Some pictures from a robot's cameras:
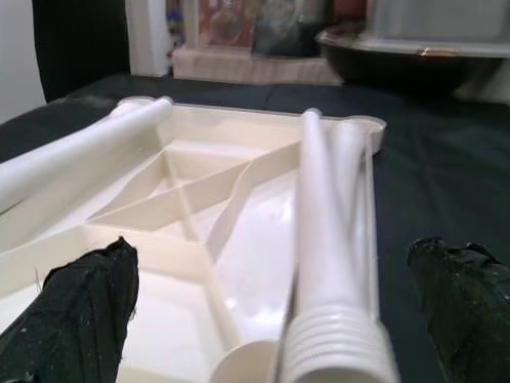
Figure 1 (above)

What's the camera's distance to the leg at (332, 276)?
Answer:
The camera is 0.232 meters from the leg at (332, 276).
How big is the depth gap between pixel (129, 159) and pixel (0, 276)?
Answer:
Something like 0.197 meters.
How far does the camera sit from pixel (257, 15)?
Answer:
Estimated at 1.168 meters.
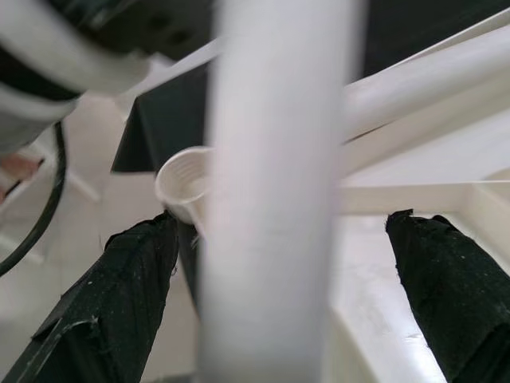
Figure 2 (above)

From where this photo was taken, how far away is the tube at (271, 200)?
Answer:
Somewhere near 0.072 meters.
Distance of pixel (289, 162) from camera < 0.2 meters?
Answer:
Yes
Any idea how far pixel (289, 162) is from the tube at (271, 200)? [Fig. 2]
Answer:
I'd say 0.009 meters.
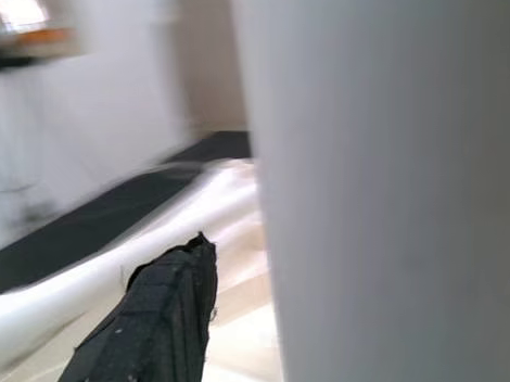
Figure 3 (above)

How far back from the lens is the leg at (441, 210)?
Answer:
0.037 meters from the camera.
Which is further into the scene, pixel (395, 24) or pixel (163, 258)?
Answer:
Pixel (163, 258), I'd say.
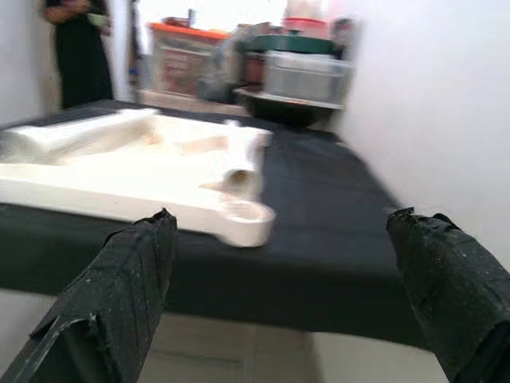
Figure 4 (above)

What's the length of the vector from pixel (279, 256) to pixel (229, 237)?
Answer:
It's about 0.068 meters.
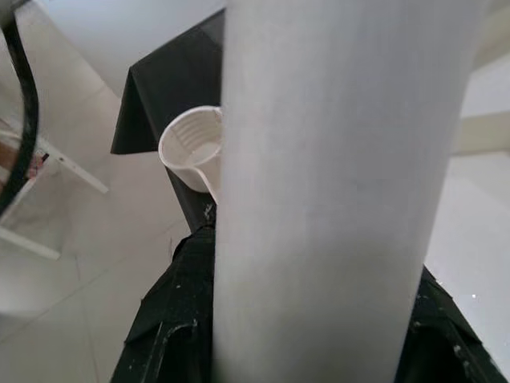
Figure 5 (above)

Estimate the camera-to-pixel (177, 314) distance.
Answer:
I'd say 0.059 meters.
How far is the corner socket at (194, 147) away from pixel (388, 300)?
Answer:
Estimated: 0.300 meters.
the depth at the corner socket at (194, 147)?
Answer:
0.335 meters or so.
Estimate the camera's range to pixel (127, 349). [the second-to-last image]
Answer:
Roughly 0.067 meters from the viewpoint.
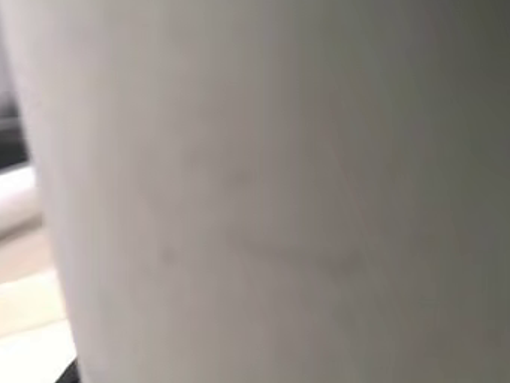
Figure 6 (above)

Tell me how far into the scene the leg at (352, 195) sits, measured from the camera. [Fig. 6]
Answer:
0.045 meters or so.
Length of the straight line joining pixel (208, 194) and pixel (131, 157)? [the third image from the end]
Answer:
I get 0.226 meters.
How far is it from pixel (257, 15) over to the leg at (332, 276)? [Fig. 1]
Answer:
Straight line: 1.078 meters.
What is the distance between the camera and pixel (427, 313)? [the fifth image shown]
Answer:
Approximately 0.061 meters.
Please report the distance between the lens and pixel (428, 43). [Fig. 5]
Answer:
Estimated at 0.048 meters.
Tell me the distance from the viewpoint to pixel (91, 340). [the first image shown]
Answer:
Maybe 0.073 meters.
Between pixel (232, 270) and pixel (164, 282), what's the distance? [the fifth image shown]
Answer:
About 0.020 meters, straight-line.
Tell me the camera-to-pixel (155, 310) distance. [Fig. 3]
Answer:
Around 0.072 meters.
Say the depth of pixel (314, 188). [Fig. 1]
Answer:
About 0.345 meters.
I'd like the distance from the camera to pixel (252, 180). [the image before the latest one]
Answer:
0.053 meters, roughly.
